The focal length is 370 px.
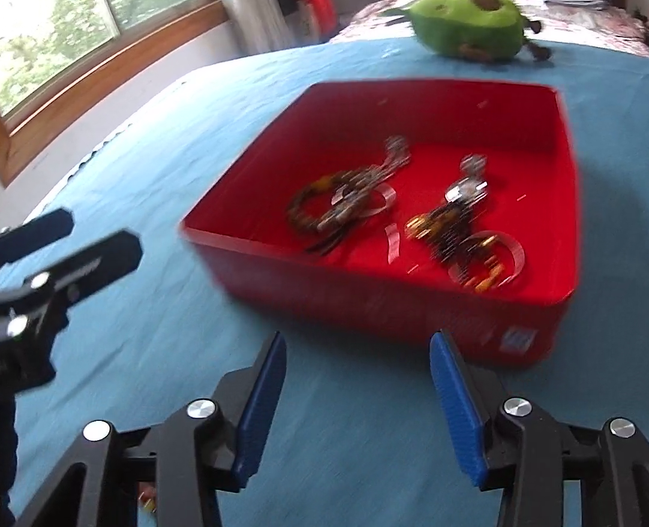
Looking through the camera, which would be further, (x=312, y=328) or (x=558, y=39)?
(x=558, y=39)

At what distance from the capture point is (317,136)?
0.379 m

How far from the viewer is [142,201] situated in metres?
0.429

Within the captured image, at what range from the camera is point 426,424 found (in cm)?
18.3

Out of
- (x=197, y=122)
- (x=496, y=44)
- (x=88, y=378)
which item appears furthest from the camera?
(x=197, y=122)

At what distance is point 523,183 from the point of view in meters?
0.274

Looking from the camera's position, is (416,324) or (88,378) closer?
(416,324)

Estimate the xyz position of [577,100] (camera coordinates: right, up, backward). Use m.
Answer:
(0.296, 0.191, -0.329)

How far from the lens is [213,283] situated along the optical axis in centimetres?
29.5

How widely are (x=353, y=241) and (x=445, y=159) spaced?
0.125 m

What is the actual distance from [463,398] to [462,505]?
0.118 metres

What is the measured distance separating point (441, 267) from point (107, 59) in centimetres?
165.9

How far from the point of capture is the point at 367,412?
0.197 m

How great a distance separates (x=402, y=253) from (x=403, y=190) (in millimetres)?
72

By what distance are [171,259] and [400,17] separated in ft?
1.563

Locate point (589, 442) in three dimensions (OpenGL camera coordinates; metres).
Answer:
(0.060, -0.043, -0.062)

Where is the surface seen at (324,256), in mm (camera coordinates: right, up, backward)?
(0, 5, -280)

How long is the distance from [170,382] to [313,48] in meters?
0.695

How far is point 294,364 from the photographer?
0.755 feet

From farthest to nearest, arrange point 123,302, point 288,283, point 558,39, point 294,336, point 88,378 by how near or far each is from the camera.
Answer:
point 558,39 → point 123,302 → point 88,378 → point 294,336 → point 288,283

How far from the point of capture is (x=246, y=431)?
7.6 cm

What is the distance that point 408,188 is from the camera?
0.307 m

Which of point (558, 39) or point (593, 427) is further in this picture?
point (558, 39)
